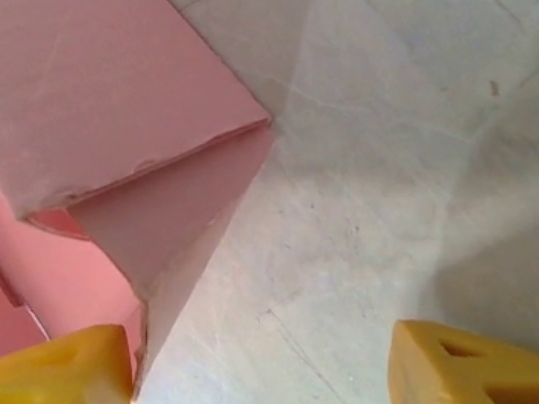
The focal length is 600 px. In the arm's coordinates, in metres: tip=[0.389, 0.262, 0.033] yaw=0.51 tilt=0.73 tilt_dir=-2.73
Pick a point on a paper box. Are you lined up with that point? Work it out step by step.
Paper box: pixel (23, 140)
Spot straight below the gripper: (328, 297)
Offset right in the picture ≈ -0.021 m
Offset up in the picture ≈ 0.038 m
Picture right, in the arm's axes = (cos(yaw), sin(yaw)) = (cos(0.51), sin(0.51)) = (0.873, 0.488)
Picture up, in the arm's axes = (-sin(yaw), cos(yaw)) = (-0.488, 0.873)
Move = offset right · picture right + offset up · picture up = -0.021 · (0.873, 0.488) + 0.038 · (-0.488, 0.873) = (-0.037, 0.023) m
Target = tip + move = (0.389, 0.262) + (-0.037, 0.023) = (0.352, 0.285) m
Length of the move = √((-0.037)² + 0.023²) = 0.044 m
Lined up (within 0.02 m)? 0.044 ≥ 0.02, so no
